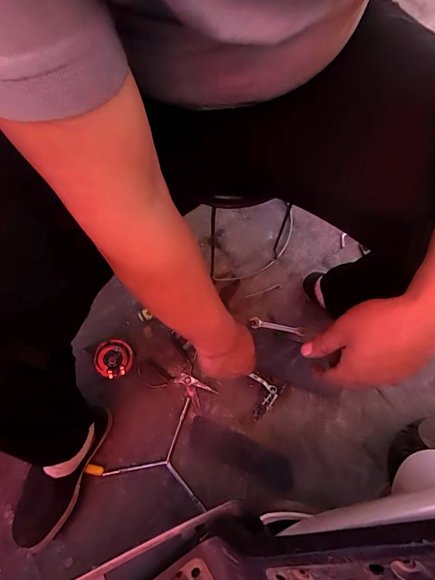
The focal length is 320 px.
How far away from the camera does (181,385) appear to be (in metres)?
0.73

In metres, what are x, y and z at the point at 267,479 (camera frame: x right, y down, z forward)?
(0.108, 0.407, 0.652)

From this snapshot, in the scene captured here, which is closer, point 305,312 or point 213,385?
point 213,385

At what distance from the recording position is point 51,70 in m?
0.18

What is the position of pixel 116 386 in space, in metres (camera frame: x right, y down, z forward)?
(-0.232, 0.224, 0.721)

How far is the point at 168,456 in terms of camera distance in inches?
26.35

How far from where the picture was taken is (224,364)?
1.552 ft

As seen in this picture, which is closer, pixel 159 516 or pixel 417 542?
pixel 417 542

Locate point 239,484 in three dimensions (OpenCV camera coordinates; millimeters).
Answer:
(47, 416, 649)

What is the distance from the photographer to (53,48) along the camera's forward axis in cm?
17.4

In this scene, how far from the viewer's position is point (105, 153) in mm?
225

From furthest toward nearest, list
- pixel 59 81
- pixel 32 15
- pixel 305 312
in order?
pixel 305 312
pixel 59 81
pixel 32 15

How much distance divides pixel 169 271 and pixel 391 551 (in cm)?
26.8

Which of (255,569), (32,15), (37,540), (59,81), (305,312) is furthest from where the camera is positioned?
(305,312)

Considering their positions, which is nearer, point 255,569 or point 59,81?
point 59,81

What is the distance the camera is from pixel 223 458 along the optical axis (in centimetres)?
67.1

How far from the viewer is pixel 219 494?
0.64 meters

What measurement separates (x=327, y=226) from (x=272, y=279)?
8.44 inches

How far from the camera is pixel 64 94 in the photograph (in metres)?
0.19

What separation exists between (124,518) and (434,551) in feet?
2.05

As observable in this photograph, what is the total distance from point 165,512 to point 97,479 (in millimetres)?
159

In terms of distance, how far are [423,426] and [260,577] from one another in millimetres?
421

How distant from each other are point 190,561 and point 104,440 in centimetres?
40.5
